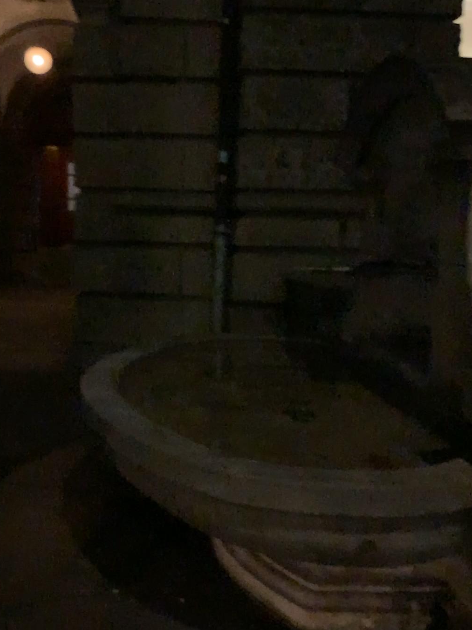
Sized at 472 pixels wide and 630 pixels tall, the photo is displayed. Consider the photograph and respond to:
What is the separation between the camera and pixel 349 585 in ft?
9.24

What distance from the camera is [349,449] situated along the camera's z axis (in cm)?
420

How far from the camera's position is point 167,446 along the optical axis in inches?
93.6

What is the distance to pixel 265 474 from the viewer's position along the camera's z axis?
2.13m

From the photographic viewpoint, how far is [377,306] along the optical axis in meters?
4.06

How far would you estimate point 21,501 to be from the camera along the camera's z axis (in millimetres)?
3889

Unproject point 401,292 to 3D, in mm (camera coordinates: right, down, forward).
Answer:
(803, -109, 3664)

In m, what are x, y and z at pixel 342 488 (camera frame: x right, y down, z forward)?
(0.29, 0.47, 2.05)

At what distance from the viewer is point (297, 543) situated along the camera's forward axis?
7.30 feet

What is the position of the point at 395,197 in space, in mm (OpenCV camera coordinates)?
(804, -592, 3850)

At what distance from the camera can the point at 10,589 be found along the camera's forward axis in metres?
2.95

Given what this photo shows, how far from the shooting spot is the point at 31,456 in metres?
4.69
